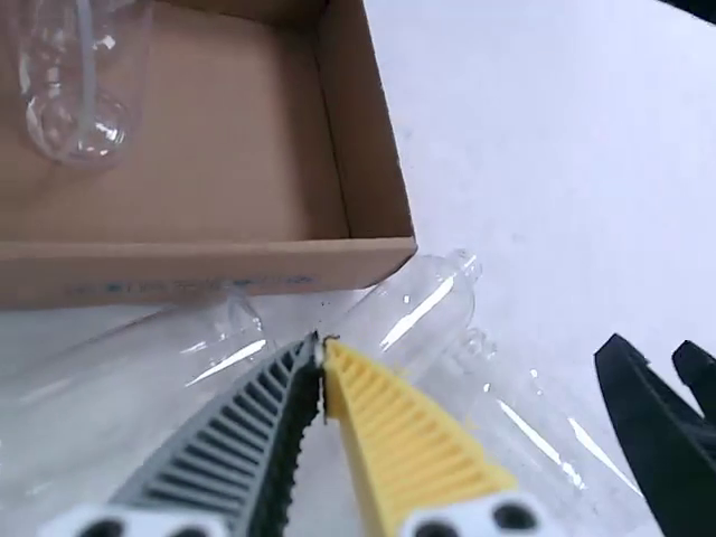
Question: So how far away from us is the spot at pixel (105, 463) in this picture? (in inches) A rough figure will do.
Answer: Around 7 inches

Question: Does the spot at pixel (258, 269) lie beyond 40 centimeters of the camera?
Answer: No

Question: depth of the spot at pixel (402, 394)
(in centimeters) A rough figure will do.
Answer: Around 11 centimeters

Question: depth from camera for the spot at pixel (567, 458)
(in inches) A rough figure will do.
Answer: Around 10 inches

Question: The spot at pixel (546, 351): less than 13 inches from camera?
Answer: Yes

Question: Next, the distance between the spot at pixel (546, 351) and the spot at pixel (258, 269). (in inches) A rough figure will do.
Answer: Around 7 inches

